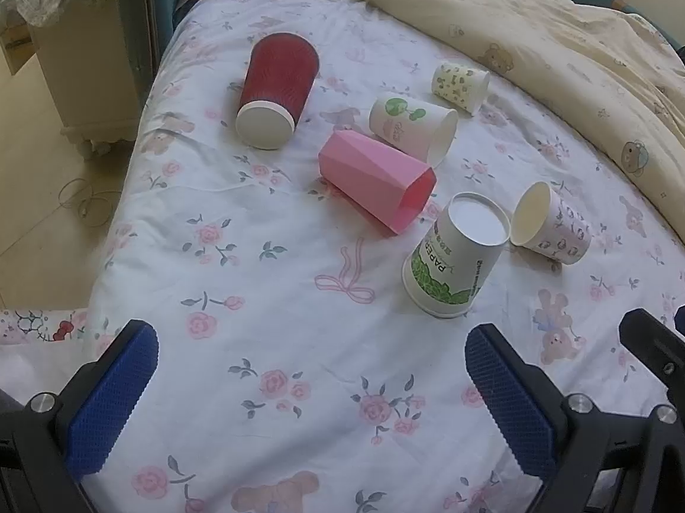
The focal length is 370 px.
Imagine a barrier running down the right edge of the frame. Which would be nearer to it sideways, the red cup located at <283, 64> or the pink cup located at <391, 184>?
the pink cup

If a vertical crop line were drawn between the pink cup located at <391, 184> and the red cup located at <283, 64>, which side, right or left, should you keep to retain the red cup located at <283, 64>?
left

